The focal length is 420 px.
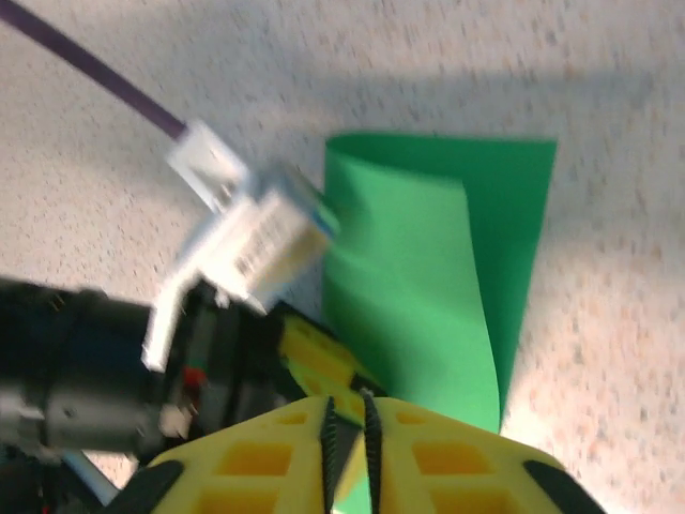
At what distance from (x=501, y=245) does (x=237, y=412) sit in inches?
4.65

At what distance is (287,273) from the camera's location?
0.131 metres

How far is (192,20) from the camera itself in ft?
0.897

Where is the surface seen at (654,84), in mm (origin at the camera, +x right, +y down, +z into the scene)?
(105, -60, 141)

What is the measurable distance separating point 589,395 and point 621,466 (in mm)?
26

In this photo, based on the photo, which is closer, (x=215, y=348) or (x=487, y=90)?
(x=215, y=348)

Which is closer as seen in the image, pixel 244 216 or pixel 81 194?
pixel 244 216

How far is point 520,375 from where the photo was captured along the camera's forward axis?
0.168 metres

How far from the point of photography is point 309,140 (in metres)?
0.222

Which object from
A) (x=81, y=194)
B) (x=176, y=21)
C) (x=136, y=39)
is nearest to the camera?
(x=176, y=21)

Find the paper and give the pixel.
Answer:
(428,269)

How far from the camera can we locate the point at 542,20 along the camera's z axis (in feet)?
0.522

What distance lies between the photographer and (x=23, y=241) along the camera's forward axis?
437 millimetres

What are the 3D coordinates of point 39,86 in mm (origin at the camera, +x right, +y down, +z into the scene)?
(-298, -171, 404)

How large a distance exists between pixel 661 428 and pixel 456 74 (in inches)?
6.09

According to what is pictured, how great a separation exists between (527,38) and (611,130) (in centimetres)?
4.9

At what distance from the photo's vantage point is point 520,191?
165 millimetres

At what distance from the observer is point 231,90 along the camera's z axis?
0.255 metres
